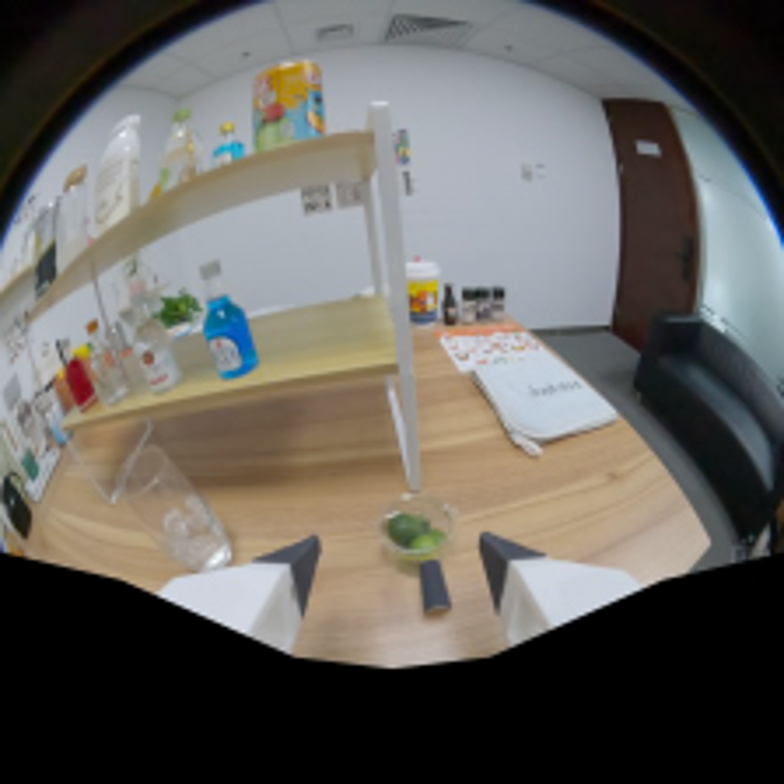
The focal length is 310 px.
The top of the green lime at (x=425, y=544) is 53 millimeters above the table.
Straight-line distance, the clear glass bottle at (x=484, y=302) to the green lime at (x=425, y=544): 592 millimeters.
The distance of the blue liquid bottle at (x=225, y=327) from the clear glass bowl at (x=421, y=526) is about 225 millimeters.
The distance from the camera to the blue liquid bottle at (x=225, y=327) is 212 millimeters.
